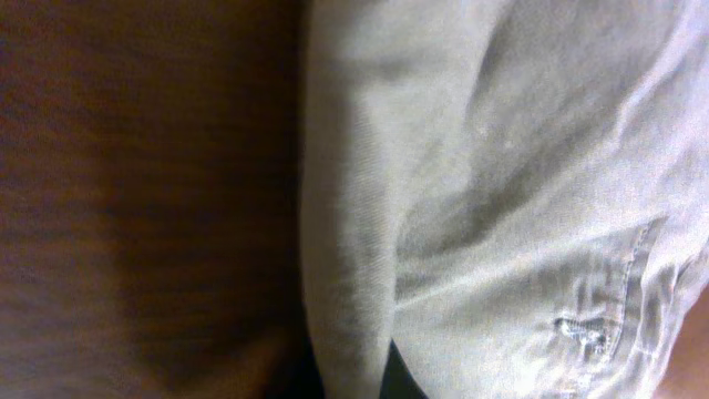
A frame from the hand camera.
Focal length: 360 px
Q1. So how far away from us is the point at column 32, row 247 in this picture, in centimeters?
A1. 7.3

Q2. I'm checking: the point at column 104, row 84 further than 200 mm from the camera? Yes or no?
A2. No.

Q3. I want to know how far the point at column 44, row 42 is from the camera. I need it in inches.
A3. 2.7

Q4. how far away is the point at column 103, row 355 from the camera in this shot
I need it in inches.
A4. 3.3

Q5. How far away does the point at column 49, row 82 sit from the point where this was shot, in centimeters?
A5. 6.9

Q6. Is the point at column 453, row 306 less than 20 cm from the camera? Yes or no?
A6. Yes.

